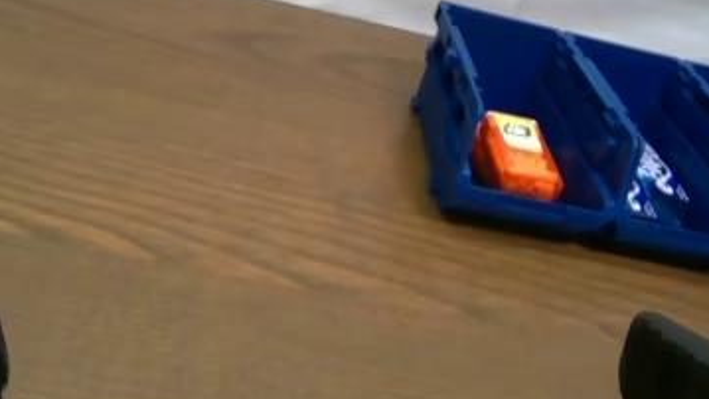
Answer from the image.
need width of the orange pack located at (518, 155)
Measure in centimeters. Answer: Roughly 5cm.
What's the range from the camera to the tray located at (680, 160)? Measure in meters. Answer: Roughly 0.46m.
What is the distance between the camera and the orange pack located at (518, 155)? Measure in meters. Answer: Roughly 0.39m.
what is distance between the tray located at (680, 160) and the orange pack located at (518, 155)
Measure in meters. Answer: Roughly 0.16m.
